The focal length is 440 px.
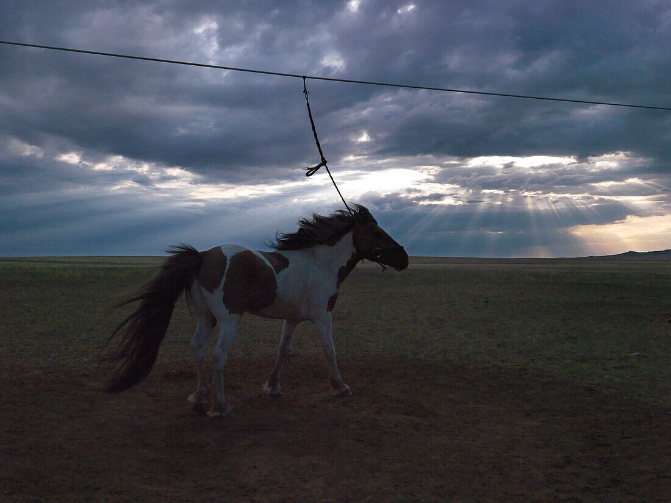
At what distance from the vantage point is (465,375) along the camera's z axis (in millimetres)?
7590

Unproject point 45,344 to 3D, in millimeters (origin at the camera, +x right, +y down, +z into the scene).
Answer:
(-6015, 1936, 9117)

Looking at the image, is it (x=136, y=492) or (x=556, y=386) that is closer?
(x=136, y=492)

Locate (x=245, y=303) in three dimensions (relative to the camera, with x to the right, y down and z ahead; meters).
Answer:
(-1.12, 0.65, 5.45)

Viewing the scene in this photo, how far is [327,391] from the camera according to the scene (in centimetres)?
652

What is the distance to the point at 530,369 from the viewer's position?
803 cm

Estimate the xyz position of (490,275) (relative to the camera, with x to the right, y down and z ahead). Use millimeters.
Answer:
(10910, 1678, 31016)

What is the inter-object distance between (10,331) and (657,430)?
12.5 meters

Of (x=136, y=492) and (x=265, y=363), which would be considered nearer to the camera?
(x=136, y=492)

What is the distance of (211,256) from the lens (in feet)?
17.8

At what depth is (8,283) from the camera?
793 inches

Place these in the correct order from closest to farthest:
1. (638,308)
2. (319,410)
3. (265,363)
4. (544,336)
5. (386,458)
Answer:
1. (386,458)
2. (319,410)
3. (265,363)
4. (544,336)
5. (638,308)

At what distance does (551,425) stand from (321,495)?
3277mm

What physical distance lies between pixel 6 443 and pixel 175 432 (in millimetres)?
1575

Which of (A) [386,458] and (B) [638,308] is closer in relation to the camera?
(A) [386,458]

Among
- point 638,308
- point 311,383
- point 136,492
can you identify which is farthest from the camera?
point 638,308

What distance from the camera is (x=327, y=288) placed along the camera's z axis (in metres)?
6.24

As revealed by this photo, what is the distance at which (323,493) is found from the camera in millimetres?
3717

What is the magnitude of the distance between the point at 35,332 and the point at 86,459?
7.68m

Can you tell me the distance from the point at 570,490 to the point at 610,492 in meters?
0.34

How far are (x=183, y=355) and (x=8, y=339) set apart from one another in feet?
13.7

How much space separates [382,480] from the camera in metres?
4.00

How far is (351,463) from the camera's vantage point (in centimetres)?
431
